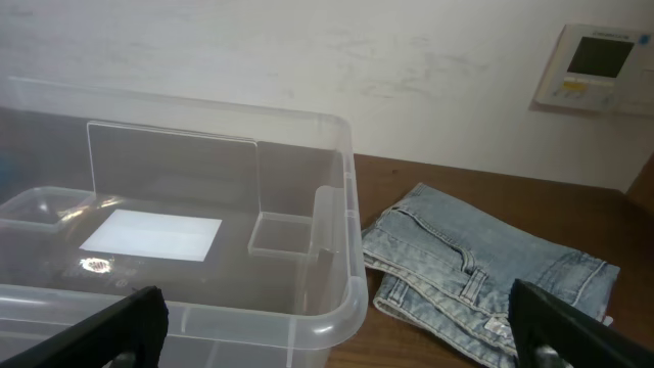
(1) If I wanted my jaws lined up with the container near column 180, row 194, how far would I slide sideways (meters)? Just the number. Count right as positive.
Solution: -0.179
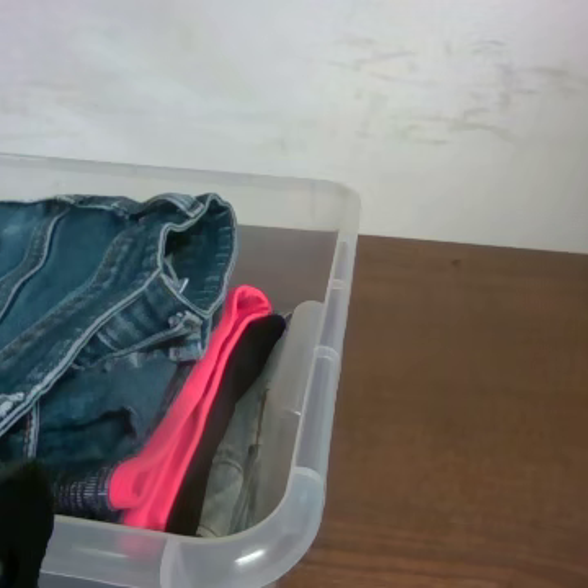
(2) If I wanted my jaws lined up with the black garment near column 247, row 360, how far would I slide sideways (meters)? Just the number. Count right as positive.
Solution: -0.031
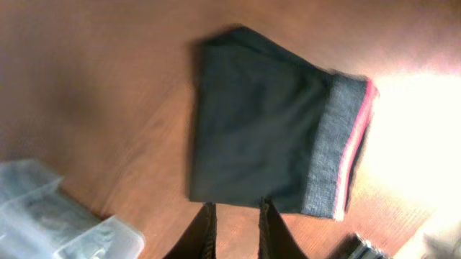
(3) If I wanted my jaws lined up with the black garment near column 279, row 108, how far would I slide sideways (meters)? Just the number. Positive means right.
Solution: 0.066
